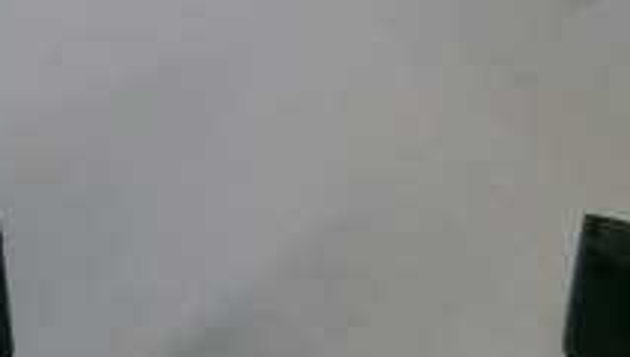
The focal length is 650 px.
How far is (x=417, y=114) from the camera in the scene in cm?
20.4

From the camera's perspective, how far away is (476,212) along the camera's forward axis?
0.186m

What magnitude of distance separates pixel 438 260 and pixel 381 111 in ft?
0.171

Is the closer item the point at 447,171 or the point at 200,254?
the point at 200,254

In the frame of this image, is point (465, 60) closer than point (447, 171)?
No

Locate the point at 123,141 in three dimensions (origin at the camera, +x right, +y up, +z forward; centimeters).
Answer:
(-5.5, 1.1, 17.9)

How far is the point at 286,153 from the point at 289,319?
52 millimetres

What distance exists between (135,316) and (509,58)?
0.492 feet

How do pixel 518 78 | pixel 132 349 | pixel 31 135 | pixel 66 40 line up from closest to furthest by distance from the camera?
pixel 132 349, pixel 31 135, pixel 66 40, pixel 518 78

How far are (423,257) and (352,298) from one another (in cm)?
2.4

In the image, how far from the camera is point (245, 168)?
181 mm

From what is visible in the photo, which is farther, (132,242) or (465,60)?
(465,60)

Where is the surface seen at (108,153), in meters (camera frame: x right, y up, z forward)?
(-0.058, 0.007, 0.176)

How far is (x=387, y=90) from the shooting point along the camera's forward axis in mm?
209

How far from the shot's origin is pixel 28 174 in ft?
0.549

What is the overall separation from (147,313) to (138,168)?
44 mm

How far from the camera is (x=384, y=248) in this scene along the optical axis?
0.173m

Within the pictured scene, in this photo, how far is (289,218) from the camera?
17.4cm

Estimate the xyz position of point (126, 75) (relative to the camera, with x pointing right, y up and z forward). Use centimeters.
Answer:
(-5.8, 3.2, 19.4)

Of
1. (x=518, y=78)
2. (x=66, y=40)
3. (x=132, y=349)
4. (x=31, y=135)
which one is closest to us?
(x=132, y=349)

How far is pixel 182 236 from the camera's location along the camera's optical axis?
0.165 m

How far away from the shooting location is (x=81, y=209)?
0.164 m

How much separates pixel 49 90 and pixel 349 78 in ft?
0.305
